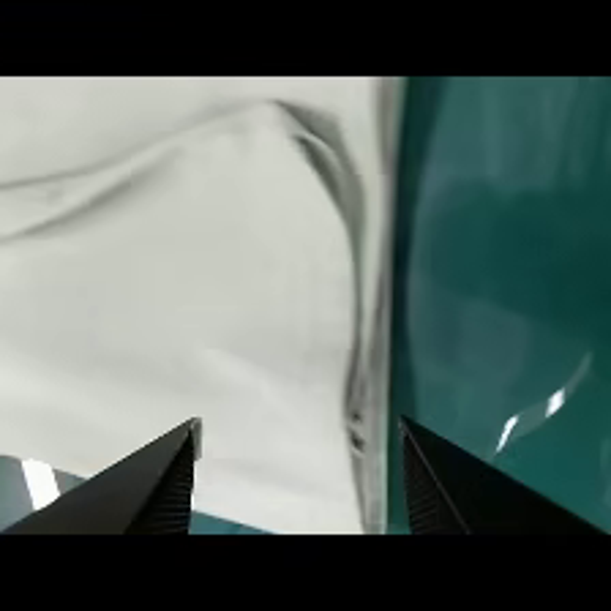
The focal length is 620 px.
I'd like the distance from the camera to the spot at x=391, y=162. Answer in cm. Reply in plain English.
I'd say 19.2 cm.
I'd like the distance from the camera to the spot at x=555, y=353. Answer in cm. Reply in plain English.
I'd say 19.7 cm.
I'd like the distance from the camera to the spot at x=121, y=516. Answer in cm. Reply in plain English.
I'd say 11.4 cm.
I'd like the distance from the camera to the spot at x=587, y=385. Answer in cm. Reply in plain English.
I'd say 19.8 cm.
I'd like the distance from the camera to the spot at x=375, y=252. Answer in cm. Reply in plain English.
I'd say 20.8 cm.
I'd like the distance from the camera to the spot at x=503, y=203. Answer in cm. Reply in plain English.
I'd say 18.5 cm.
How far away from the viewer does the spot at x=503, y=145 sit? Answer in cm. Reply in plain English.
It's roughly 17.8 cm from the lens.
